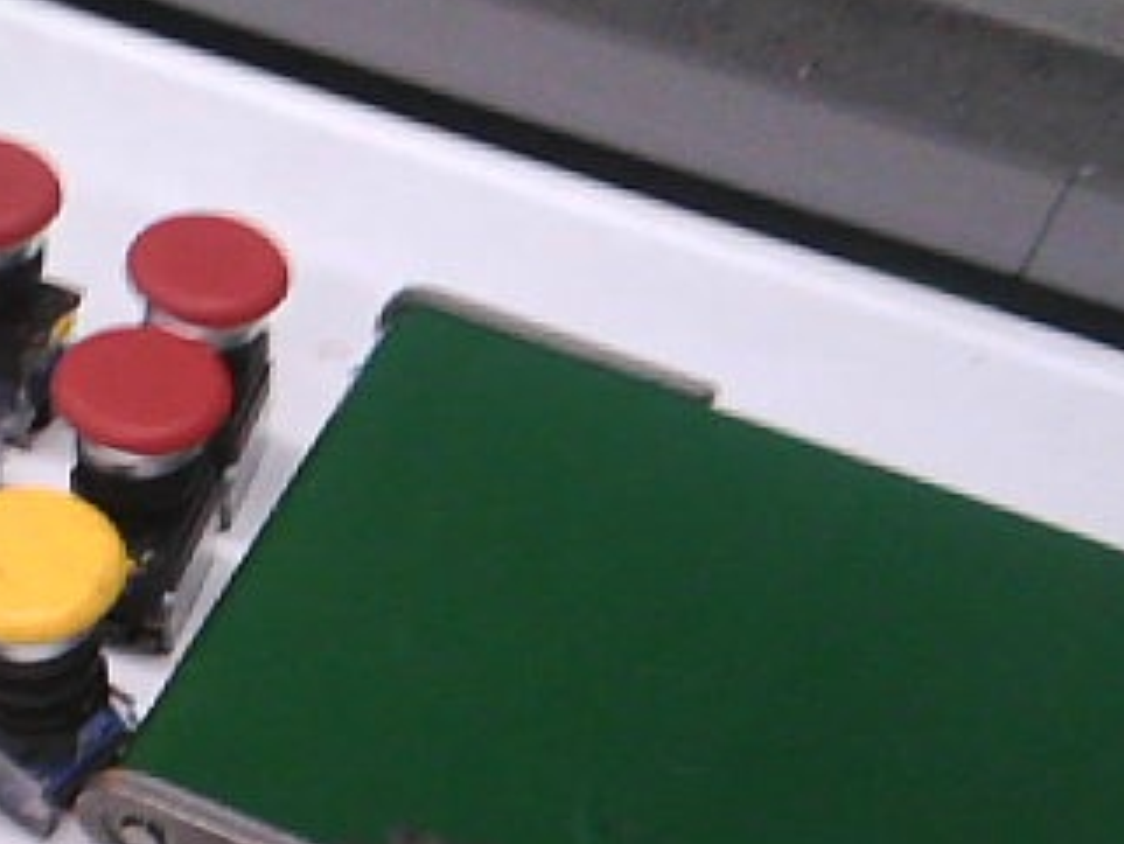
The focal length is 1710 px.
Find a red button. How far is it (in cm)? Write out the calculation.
Pixel: (208, 267)
Edge pixels: (131, 271), (288, 271)
Size in pixels = 288 − 131 = 157 px
Physical size ≈ 3.6 cm
Depth = focal length × physical size ÷ size in pixels = 1710 × 3.6 ÷ 157 = 39.2 cm
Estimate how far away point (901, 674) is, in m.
0.352
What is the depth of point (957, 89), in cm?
49.2
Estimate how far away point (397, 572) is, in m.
0.352
